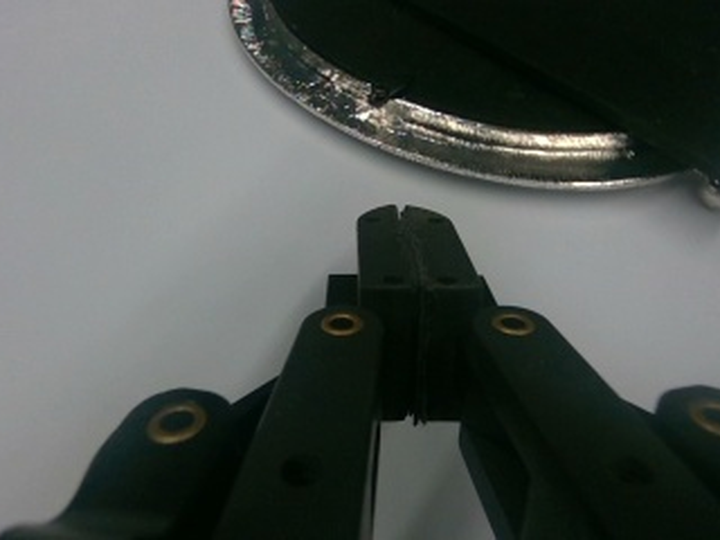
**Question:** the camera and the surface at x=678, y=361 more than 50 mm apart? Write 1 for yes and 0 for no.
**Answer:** 1

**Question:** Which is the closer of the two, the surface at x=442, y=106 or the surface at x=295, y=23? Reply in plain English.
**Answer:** From the camera's viewpoint, the closer of the surface at x=442, y=106 and the surface at x=295, y=23 is the surface at x=442, y=106.

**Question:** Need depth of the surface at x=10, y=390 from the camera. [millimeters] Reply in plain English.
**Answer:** The distance between the lens and the surface at x=10, y=390 is 117 mm.

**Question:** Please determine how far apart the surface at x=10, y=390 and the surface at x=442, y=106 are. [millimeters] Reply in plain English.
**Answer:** Taking depth into account, the surface at x=10, y=390 and the surface at x=442, y=106 are 145 mm apart.

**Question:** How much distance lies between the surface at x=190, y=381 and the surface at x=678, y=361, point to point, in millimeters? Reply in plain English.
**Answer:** The distance from the surface at x=190, y=381 to the surface at x=678, y=361 is 119 mm.

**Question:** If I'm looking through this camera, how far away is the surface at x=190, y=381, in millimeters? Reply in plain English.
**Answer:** The surface at x=190, y=381 is at a depth of 117 mm.

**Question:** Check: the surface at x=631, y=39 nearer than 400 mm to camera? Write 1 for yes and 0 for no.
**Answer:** 1

